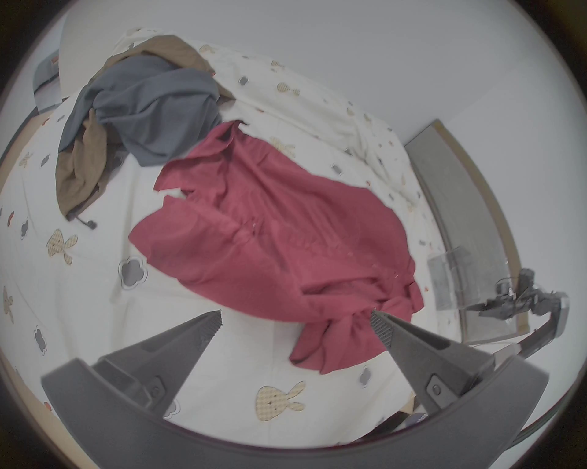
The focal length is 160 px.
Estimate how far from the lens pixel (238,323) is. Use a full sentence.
Pixel (238,323) has a depth from the camera of 19.4 centimetres.
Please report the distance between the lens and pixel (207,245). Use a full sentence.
Pixel (207,245) appears at a camera distance of 17.3 centimetres.
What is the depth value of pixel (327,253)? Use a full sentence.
The range from the camera to pixel (327,253) is 29.4 centimetres.
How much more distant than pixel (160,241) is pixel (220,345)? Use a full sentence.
The depth of pixel (220,345) exceeds that of pixel (160,241) by 3.1 centimetres.
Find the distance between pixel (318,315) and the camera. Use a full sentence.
Along the camera's viewing axis, pixel (318,315) is 17.6 centimetres out.
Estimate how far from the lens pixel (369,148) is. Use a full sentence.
Pixel (369,148) sits 51.7 centimetres from the camera.
